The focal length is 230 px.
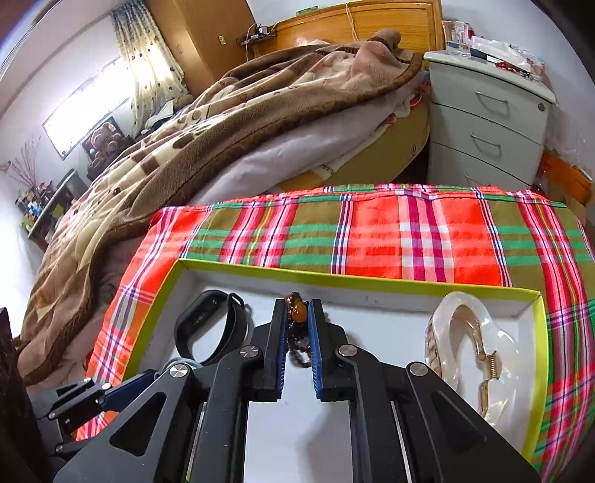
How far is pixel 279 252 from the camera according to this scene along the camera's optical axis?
0.616 feet

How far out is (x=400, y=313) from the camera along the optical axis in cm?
13.2

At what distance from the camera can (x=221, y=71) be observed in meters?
1.280

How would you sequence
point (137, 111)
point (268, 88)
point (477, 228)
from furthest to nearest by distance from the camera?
point (137, 111) → point (268, 88) → point (477, 228)

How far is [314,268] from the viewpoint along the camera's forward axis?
0.168 metres

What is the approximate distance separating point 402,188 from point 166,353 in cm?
25.6

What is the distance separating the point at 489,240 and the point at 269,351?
0.592ft

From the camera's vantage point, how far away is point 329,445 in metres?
0.095

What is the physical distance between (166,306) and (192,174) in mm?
293

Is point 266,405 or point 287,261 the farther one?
point 287,261

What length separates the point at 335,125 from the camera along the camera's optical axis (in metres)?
0.401

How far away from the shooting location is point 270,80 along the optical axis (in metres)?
0.700

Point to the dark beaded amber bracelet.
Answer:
(296, 315)

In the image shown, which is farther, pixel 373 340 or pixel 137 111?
pixel 137 111

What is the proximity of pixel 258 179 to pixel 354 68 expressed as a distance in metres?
0.493

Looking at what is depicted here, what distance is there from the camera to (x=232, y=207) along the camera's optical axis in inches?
9.80

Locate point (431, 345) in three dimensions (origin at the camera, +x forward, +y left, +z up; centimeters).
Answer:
(10.1, -7.4, -5.2)

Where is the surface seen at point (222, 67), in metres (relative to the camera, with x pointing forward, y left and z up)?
(1.265, 0.554, 1.382)
